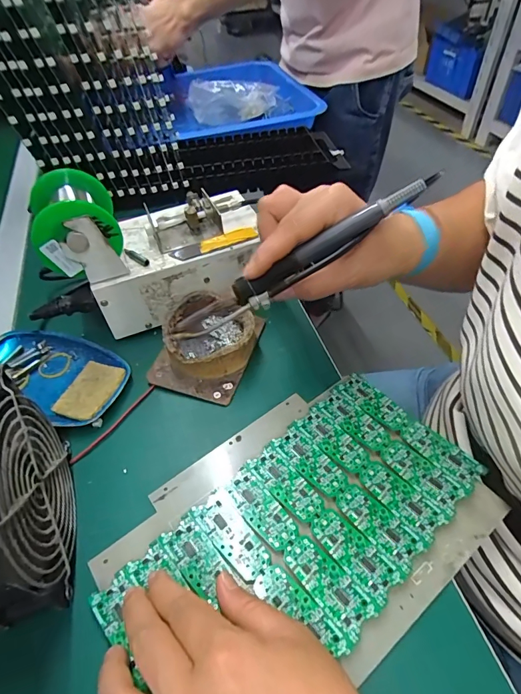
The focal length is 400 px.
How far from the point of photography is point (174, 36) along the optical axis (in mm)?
647

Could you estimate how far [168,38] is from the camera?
641 mm

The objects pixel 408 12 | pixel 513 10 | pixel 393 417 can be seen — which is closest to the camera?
pixel 393 417

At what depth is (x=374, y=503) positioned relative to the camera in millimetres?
280

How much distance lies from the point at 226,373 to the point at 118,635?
202 mm

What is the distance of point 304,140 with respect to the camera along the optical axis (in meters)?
0.63

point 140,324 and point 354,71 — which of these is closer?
point 140,324

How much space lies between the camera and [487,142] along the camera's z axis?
2.23 m

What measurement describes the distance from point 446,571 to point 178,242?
13.52 inches

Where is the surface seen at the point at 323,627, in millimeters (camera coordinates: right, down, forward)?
(37, 165, 233)

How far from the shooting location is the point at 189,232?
39.4cm

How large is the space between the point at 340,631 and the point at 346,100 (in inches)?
32.95

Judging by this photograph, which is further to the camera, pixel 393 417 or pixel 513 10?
pixel 513 10

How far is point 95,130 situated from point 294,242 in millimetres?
363

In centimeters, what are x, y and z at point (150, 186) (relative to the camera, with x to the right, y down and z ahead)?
(-15.1, -22.1, 54.8)

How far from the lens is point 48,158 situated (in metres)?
0.50

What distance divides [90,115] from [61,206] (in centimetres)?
24.6

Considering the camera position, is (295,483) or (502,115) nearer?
(295,483)

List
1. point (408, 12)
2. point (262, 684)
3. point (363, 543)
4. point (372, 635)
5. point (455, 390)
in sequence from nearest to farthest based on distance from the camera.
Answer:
point (262, 684) < point (372, 635) < point (363, 543) < point (455, 390) < point (408, 12)

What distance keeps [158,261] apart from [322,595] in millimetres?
296

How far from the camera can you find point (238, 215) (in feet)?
1.35

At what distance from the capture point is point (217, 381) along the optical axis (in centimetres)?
36.1

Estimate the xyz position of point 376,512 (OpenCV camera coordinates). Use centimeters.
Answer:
(8.1, 11.5, 27.6)
